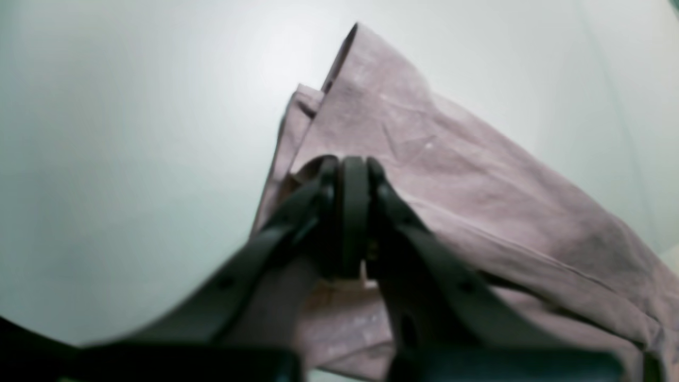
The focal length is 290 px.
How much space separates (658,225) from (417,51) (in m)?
0.330

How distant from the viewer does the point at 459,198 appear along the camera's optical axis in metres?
0.205

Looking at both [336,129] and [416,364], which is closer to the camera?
[416,364]

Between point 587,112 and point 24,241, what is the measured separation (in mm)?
407

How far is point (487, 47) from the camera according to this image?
0.747ft

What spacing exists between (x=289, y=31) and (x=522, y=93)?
7.60 inches

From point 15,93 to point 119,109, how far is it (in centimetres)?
4.0

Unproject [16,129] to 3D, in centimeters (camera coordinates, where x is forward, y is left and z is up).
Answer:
(12.4, 14.5, 2.9)

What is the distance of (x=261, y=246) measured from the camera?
0.250 feet

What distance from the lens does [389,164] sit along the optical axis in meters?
0.187

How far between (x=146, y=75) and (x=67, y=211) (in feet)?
0.243

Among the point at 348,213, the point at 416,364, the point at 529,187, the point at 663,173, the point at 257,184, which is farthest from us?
the point at 663,173

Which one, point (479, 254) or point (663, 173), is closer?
point (479, 254)

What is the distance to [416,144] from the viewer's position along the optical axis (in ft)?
0.627

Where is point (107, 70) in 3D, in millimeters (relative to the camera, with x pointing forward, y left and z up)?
(138, 115, 60)

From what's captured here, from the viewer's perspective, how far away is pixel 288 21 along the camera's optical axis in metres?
0.171

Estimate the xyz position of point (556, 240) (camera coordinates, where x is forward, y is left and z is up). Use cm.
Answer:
(23.7, -17.5, -3.8)

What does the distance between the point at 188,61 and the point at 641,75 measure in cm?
44.1

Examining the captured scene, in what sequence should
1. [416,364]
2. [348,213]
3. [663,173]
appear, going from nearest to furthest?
[416,364] < [348,213] < [663,173]

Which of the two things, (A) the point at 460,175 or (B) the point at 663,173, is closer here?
(A) the point at 460,175

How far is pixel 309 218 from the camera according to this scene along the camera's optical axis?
90mm

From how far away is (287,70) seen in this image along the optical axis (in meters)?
0.169

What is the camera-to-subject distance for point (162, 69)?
0.146m
